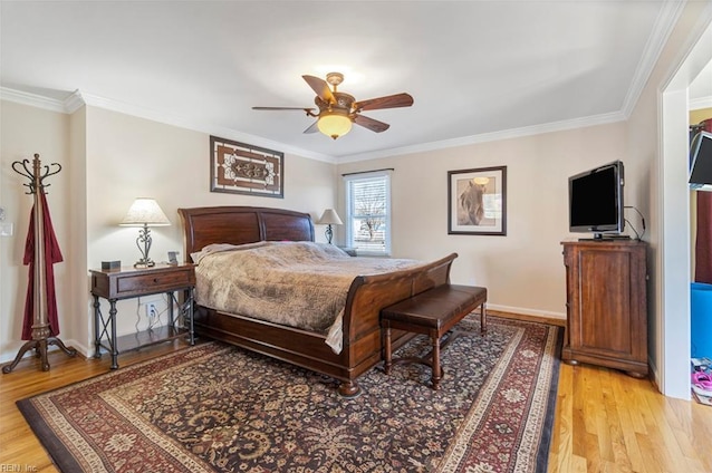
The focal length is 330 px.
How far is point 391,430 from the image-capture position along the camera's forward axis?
75.6 inches

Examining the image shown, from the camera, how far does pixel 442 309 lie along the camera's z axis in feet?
8.56

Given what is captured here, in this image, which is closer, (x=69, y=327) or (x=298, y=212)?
(x=69, y=327)

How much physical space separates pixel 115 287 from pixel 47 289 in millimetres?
720

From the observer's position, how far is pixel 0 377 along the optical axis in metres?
2.65

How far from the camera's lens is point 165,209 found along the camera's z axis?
366 cm

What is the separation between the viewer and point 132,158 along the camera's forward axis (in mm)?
3369

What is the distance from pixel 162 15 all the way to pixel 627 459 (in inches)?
137

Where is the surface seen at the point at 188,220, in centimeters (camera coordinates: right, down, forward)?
(-186, -18, 371)

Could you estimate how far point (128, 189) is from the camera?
3350 mm

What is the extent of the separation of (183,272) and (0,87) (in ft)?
7.03

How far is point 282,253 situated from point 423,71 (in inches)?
89.7

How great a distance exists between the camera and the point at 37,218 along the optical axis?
285cm

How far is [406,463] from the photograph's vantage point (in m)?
1.65

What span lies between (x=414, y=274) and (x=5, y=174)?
12.1ft

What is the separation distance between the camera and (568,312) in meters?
2.83

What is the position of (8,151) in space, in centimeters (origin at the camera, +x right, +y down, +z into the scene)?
(-301, -74, 289)

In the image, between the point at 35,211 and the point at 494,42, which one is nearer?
the point at 494,42

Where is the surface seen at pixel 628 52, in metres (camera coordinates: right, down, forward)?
(1.99, -1.34, 2.44)

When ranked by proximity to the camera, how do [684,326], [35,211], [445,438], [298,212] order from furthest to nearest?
1. [298,212]
2. [35,211]
3. [684,326]
4. [445,438]

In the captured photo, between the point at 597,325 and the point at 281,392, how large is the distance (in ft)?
8.30

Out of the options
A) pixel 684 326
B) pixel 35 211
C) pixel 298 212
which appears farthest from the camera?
pixel 298 212

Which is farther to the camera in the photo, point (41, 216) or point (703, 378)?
point (41, 216)
